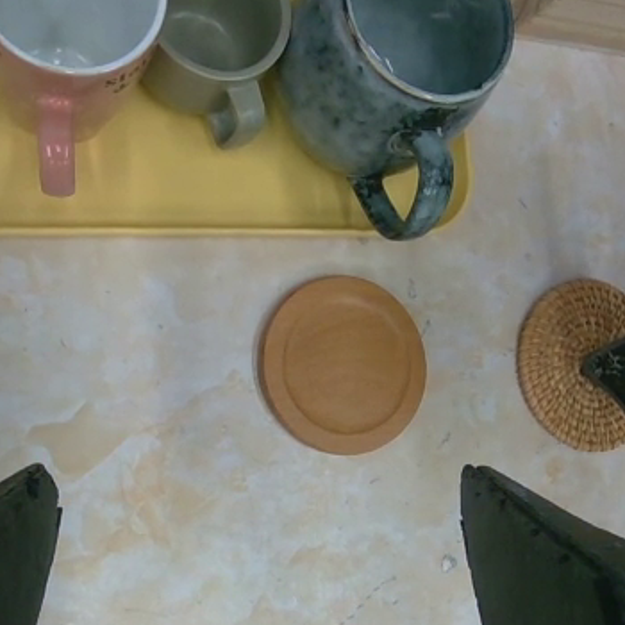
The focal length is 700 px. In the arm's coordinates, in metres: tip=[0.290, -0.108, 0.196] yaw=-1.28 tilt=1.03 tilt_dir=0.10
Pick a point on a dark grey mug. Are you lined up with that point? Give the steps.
Dark grey mug: at (399, 50)
Going straight down, the gripper lands at: (151, 486)
Error right in the picture ≈ 0.109 m
Error up in the picture ≈ 0.207 m
Picture right, in the arm's axes = (cos(yaw), sin(yaw)) = (cos(-1.28), sin(-1.28)) = (0.287, -0.958)
Picture up, in the arm's axes = (-sin(yaw), cos(yaw)) = (0.958, 0.287)
Move = error right * picture right + error up * picture up = 0.109 * (0.287, -0.958) + 0.207 * (0.958, 0.287) = (0.230, -0.045) m
New position = tip + move = (0.290, -0.108) + (0.230, -0.045) = (0.520, -0.153) m
Length of the move = sqrt(0.230^2 + (-0.045)^2) = 0.234 m
Lined up (within 0.02 m)? 0.234 >= 0.02, so no
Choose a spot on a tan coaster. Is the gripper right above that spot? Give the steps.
Tan coaster: at (581, 315)
Going straight down, the gripper lands at: (151, 486)
Error right in the picture ≈ 0.243 m
Error up in the picture ≈ 0.096 m
Picture right, in the arm's axes = (cos(yaw), sin(yaw)) = (cos(-1.28), sin(-1.28)) = (0.287, -0.958)
Picture up, in the arm's axes = (-sin(yaw), cos(yaw)) = (0.958, 0.287)
Move = error right * picture right + error up * picture up = 0.243 * (0.287, -0.958) + 0.096 * (0.958, 0.287) = (0.162, -0.205) m
New position = tip + move = (0.290, -0.108) + (0.162, -0.205) = (0.452, -0.313) m
Length of the move = sqrt(0.162^2 + (-0.205)^2) = 0.261 m
Lined up (within 0.02 m)? 0.261 >= 0.02, so no
